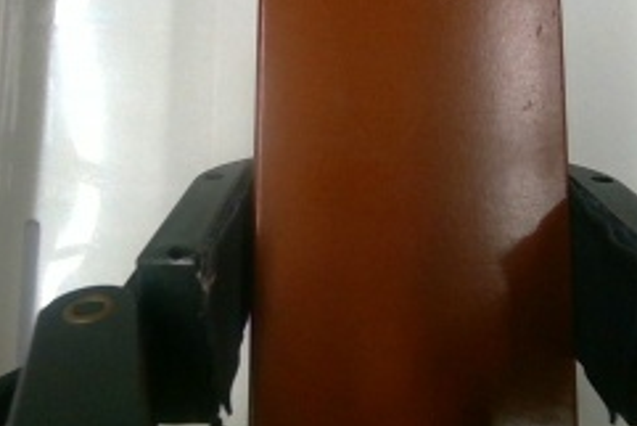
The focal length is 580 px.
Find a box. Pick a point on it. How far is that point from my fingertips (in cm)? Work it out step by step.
Where the fingertips would meet: pixel (387, 223), depth ≈ 11.2 cm
Box: pixel (413, 181), depth ≈ 7.6 cm
Ahead = object depth − fingertip depth = 7.6 − 11.2 = -3.6 cm
Right of the fingertips ≈ 0.1 cm
Down from the fingertips ≈ -0.8 cm
Straight-line distance = √(ahead² + right² + down²) = √((-3.6)² + 0.1² + (-0.8)²) = 3.7 cm
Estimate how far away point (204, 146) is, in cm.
13.9
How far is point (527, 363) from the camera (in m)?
0.075
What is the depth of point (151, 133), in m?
0.138
